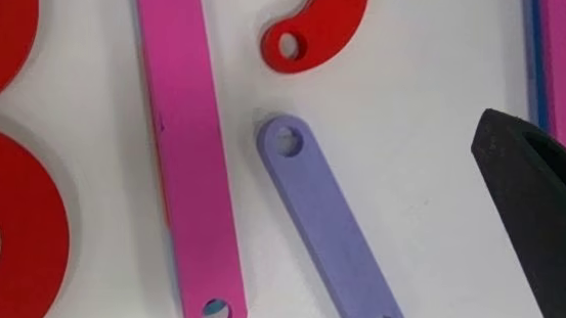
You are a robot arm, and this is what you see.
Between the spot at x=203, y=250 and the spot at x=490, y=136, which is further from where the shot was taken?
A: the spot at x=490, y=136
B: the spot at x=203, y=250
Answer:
B
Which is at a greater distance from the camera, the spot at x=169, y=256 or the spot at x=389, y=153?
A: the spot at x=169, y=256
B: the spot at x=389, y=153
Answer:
B
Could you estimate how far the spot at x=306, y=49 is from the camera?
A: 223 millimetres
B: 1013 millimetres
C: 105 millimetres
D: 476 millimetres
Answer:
A
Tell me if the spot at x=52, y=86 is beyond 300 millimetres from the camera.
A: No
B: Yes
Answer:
A
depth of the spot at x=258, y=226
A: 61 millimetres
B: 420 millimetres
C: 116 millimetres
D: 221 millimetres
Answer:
D
